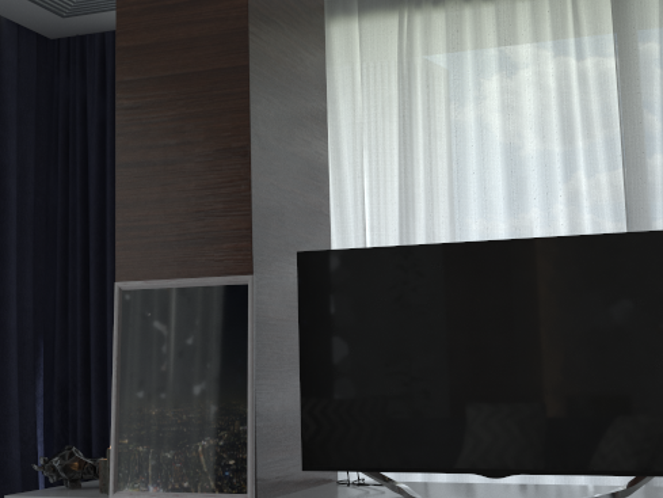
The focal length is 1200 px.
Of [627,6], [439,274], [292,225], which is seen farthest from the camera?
[627,6]

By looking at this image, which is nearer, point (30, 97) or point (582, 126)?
point (582, 126)

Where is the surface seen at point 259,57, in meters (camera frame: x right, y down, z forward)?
(-0.24, -0.64, 3.98)

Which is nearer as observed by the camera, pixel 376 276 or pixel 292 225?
pixel 376 276

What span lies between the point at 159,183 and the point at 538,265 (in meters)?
1.26

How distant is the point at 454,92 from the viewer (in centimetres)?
518

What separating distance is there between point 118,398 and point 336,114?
199 cm

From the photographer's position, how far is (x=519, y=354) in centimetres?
368

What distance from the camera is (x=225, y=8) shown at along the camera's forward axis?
394 cm

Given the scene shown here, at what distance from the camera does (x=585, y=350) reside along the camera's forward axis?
143 inches

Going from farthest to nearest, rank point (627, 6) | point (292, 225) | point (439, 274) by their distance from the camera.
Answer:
point (627, 6)
point (292, 225)
point (439, 274)

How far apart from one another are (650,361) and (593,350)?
0.16 metres

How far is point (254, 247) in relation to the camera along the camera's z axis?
151 inches

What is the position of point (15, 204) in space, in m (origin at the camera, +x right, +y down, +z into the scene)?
(-1.45, -0.20, 5.42)

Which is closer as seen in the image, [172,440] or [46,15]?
[172,440]

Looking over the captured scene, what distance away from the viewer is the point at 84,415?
5.54 meters

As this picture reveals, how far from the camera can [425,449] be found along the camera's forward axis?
3.75 metres

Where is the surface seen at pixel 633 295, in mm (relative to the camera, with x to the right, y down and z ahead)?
(879, 132, 3593)

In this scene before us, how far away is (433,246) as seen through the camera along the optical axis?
3796 millimetres

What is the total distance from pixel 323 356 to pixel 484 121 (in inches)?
67.2

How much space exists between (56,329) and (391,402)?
92.5 inches

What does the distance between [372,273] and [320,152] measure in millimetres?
828

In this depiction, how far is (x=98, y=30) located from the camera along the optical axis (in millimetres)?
5673
